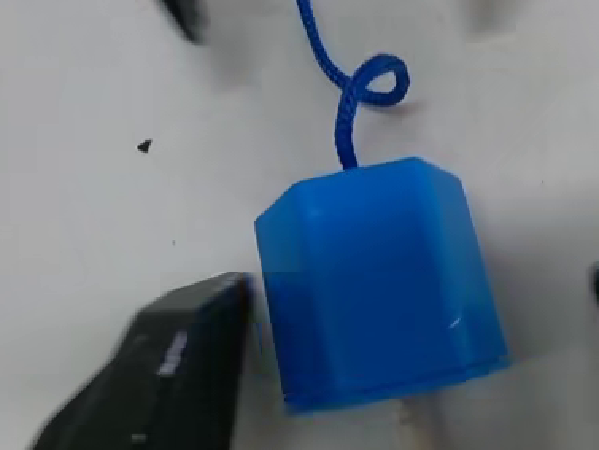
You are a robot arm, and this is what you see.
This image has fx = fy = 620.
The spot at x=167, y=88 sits 0.114 m from the camera.
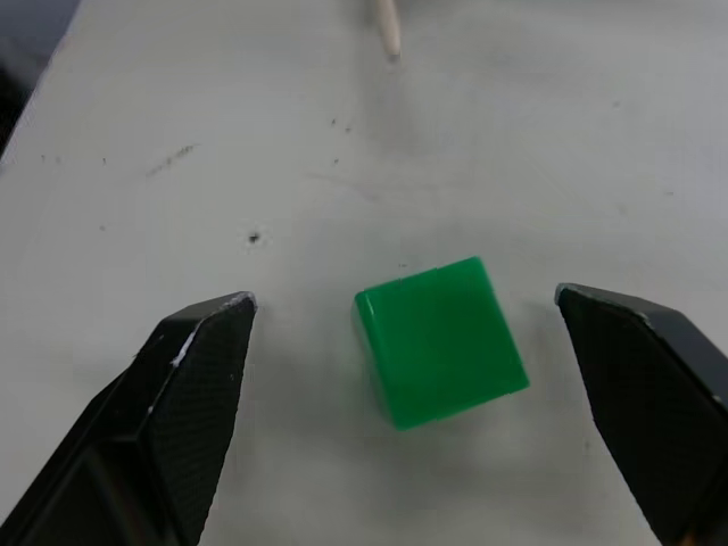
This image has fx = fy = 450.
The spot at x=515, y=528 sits 0.093 m from the camera.
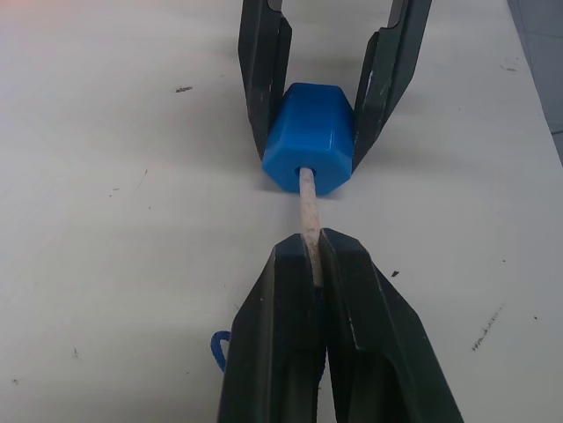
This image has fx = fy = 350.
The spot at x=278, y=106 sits 0.126 m from the camera.
